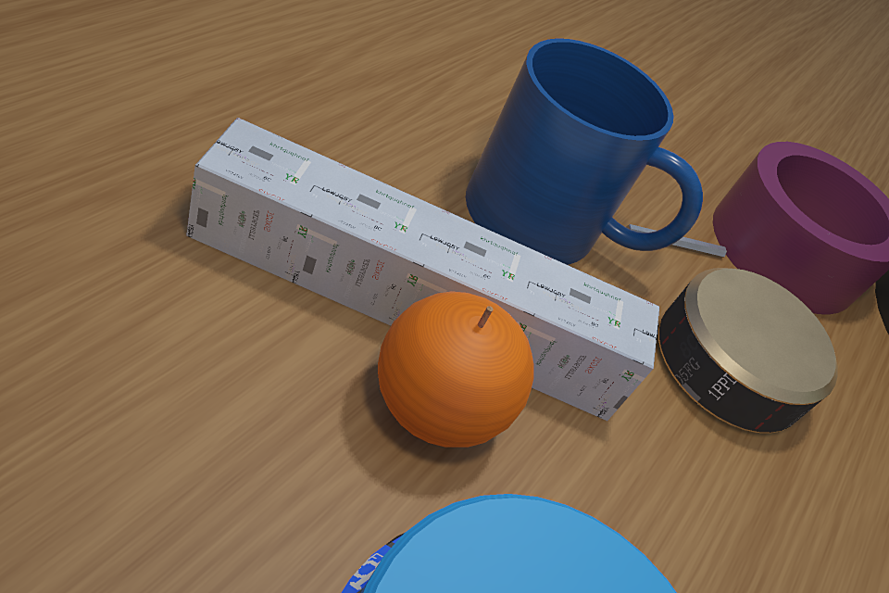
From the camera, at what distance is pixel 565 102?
17.25 inches

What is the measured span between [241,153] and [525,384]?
0.512ft

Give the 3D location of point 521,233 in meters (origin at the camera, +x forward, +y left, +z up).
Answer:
(0.412, -0.040, 0.033)

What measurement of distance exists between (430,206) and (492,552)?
0.213 meters

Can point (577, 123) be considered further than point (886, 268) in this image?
No

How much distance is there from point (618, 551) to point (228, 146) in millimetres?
242

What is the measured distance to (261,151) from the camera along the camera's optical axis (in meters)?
0.346

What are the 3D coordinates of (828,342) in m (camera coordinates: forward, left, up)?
(0.403, -0.195, -0.023)

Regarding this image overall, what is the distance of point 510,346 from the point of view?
11.91 inches

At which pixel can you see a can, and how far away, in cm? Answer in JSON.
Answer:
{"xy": [747, 350], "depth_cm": 37.9}

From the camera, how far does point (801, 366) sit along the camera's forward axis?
384mm

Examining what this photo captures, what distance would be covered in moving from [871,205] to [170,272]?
16.35 inches

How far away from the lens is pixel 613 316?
0.350 meters

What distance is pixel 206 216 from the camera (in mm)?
347

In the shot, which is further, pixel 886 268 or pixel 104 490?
pixel 886 268

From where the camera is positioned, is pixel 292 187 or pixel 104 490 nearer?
pixel 104 490

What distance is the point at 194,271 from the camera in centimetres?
34.8

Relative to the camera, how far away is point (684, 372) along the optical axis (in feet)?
1.278
